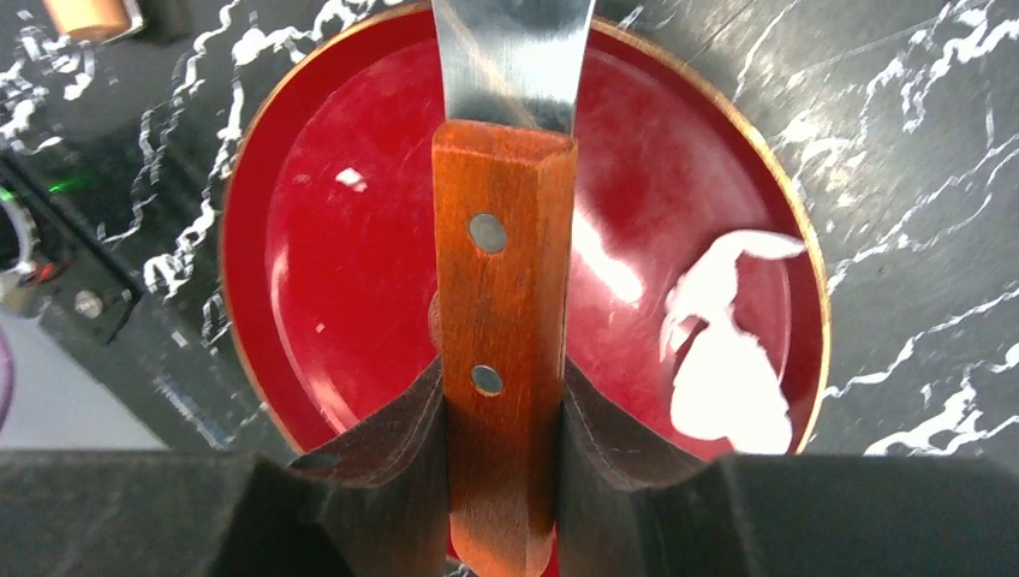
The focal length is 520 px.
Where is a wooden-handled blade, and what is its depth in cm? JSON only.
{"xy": [504, 167], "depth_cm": 7.6}
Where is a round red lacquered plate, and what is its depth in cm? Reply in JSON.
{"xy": [680, 179], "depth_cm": 21.9}
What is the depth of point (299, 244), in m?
0.290
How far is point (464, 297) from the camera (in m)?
0.090
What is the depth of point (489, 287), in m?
0.087
